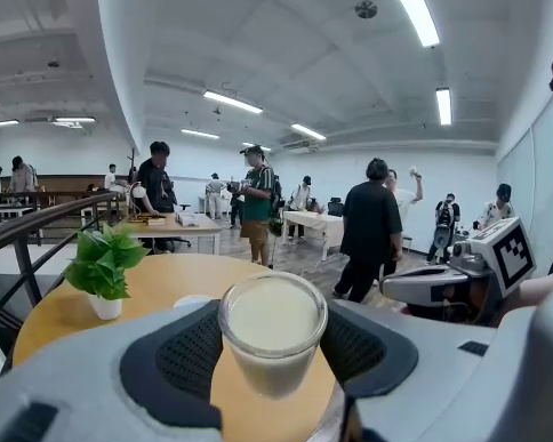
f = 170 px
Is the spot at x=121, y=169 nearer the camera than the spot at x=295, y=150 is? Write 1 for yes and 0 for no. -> 1
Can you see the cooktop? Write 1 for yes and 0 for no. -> 0
